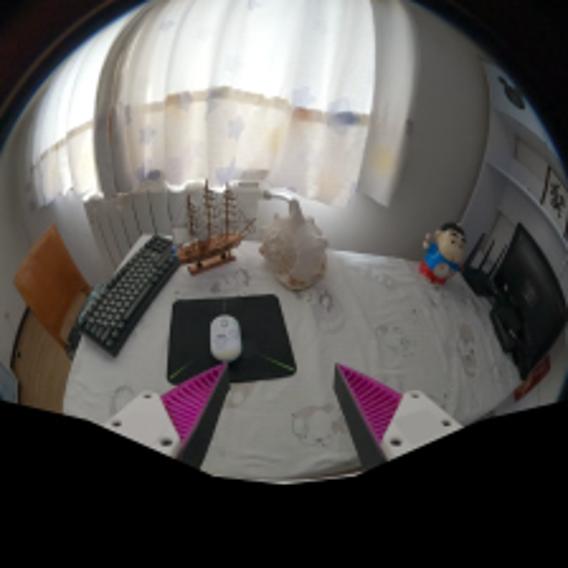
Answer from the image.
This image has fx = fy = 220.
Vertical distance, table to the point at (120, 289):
0.045 meters.
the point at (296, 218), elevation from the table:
0.146 meters.
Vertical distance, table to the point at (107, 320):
0.042 meters.
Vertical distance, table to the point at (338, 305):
0.000 meters.
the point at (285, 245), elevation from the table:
0.090 meters.
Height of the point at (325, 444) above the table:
0.000 meters.
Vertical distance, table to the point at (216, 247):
0.066 meters.
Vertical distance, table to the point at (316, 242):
0.119 meters.
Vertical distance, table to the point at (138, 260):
0.045 meters.
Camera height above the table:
0.397 meters.
